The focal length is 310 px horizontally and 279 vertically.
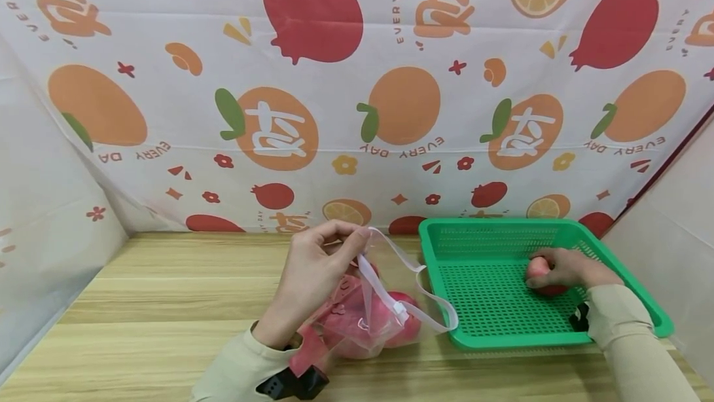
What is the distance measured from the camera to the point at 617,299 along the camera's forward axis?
1.254 ft

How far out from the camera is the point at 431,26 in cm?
38.2

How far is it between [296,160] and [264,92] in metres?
0.127

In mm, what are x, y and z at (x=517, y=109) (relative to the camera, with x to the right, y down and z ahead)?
(258, -162, 475)

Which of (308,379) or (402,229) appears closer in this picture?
(308,379)

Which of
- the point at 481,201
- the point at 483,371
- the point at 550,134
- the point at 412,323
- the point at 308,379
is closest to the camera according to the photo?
the point at 308,379

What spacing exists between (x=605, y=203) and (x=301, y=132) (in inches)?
25.83

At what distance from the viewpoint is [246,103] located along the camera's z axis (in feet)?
1.499

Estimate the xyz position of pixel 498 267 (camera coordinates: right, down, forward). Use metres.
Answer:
(0.292, 0.154, 0.615)

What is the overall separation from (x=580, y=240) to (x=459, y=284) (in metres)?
0.282

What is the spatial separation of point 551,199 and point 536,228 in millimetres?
84

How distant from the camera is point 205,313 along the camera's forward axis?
51.7 centimetres

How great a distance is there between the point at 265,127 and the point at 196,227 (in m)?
0.318

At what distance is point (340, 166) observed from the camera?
53.7 centimetres

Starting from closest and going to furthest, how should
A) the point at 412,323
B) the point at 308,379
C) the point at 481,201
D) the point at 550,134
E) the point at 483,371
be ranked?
1. the point at 308,379
2. the point at 412,323
3. the point at 483,371
4. the point at 550,134
5. the point at 481,201

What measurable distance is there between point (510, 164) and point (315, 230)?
42.0 centimetres

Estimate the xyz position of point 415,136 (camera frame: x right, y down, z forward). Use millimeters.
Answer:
(94, -117, 495)

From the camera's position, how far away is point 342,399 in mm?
420

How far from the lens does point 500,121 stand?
1.595 ft

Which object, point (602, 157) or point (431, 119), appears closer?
point (431, 119)

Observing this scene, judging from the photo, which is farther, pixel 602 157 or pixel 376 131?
pixel 602 157

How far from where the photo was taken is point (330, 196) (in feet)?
1.938

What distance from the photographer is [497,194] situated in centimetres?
61.1
